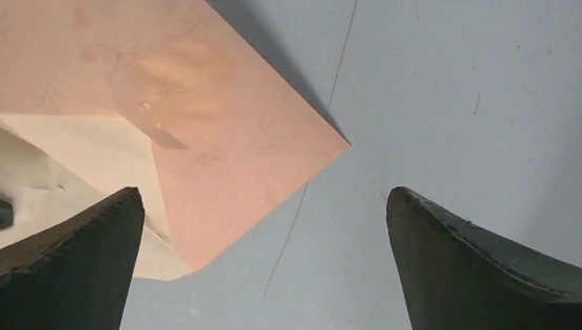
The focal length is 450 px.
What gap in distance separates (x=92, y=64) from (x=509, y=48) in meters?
0.19

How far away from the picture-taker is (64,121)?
0.647 feet

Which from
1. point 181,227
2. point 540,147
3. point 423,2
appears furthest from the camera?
point 181,227

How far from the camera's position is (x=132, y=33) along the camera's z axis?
19.7 centimetres

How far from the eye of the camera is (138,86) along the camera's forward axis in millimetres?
203

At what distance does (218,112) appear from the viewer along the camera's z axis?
8.50 inches

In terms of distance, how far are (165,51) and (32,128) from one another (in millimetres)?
69

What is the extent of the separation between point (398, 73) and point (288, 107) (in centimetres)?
5.3

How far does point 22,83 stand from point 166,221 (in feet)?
0.32

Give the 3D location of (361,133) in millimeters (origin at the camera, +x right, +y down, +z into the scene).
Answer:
(34, -15, 221)

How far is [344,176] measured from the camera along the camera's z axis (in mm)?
230

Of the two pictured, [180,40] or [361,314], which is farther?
[361,314]

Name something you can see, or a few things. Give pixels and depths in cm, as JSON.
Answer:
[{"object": "envelope", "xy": [161, 89], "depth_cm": 20.6}]

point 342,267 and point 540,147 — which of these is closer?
point 540,147

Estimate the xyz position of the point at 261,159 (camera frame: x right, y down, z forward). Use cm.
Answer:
(-1.5, -0.3, 22.7)

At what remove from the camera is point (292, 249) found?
0.25 m

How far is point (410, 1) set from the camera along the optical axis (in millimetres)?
198

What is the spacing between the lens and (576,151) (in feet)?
0.72
